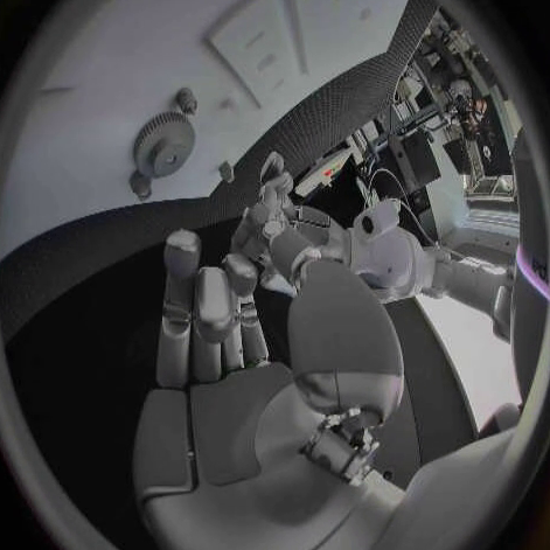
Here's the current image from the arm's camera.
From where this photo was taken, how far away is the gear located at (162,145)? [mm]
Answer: The gear located at (162,145) sits about 94 mm away.
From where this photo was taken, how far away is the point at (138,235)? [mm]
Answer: The point at (138,235) sits about 195 mm away.
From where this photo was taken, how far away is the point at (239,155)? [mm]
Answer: The point at (239,155) sits about 226 mm away.
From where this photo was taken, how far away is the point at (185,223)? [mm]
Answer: The point at (185,223) sits about 304 mm away.
